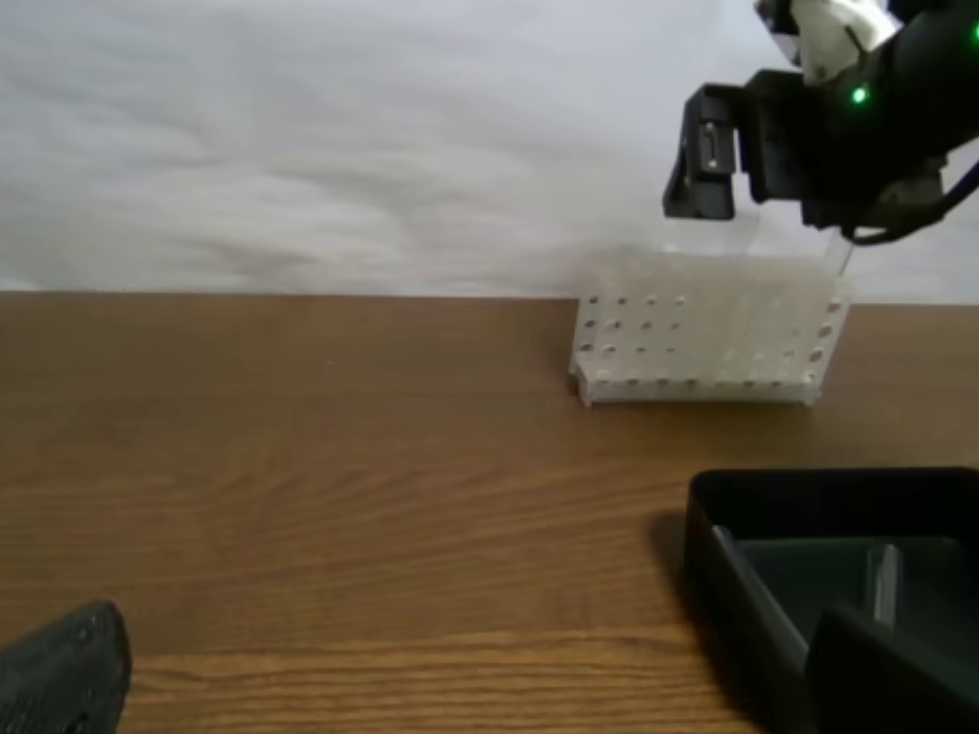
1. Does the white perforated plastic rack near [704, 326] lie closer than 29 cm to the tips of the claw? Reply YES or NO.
NO.
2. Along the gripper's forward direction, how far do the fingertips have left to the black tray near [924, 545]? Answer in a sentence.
Only counting the approach direction, the black tray near [924, 545] is forward of the fingertip plane by 23.9 cm.
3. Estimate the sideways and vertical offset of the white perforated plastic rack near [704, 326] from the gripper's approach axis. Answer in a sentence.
The alignment correction needed for the white perforated plastic rack near [704, 326] in the gripper frame is 15.3 cm right and 9.7 cm down.
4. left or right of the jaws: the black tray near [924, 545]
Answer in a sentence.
From the hand's current position, the black tray near [924, 545] is to the right.
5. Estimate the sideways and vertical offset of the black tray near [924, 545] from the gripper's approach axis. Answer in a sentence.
In gripper coordinates, pointing the fingers straight at the black tray near [924, 545] calls for a shift of 24.6 cm right and 17.1 cm down.
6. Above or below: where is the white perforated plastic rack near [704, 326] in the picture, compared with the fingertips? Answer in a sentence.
In the picture, the white perforated plastic rack near [704, 326] is above the fingertips.
